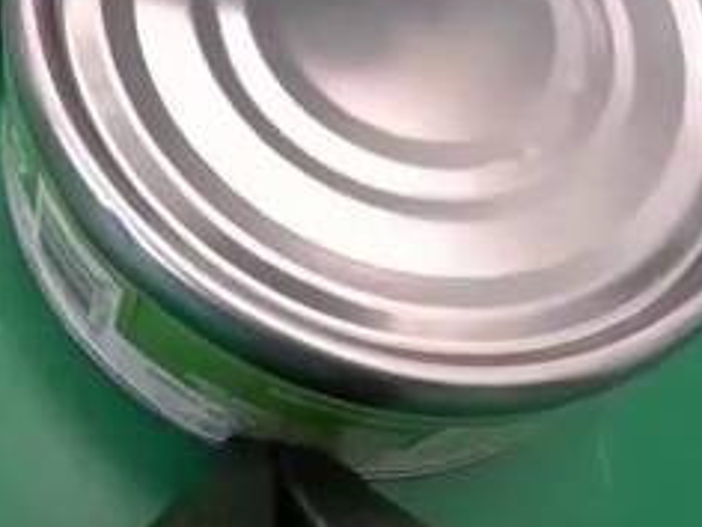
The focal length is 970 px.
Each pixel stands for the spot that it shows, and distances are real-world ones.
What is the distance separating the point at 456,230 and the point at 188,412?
3.3cm

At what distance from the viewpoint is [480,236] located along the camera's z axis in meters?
0.09

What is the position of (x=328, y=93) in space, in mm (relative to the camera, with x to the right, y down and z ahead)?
(-2, -16, 91)

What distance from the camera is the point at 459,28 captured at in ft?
0.32

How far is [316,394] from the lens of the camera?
86 millimetres

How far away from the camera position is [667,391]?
0.13 metres

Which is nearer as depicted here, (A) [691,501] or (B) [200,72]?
(B) [200,72]

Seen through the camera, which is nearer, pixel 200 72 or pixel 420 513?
pixel 200 72

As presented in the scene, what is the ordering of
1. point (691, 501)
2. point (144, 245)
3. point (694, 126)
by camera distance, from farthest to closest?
point (691, 501) → point (694, 126) → point (144, 245)

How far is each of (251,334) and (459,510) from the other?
4.7 centimetres

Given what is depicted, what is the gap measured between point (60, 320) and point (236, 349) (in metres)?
0.03

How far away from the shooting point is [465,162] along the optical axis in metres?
0.09

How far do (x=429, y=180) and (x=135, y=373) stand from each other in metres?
0.04

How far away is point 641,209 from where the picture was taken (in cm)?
9.6

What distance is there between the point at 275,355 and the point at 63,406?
1.45 inches

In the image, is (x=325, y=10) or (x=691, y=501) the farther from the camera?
(x=691, y=501)

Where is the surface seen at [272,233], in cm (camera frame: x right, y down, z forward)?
(-0.7, -0.3, 8.4)

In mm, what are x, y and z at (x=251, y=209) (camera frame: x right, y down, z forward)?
(-9, -5, 85)

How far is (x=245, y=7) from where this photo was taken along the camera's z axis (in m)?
0.09

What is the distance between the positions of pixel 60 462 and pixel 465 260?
0.167ft

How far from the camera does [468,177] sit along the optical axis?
0.300 ft

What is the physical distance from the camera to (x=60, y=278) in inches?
3.73

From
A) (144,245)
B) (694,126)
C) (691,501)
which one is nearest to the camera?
(144,245)
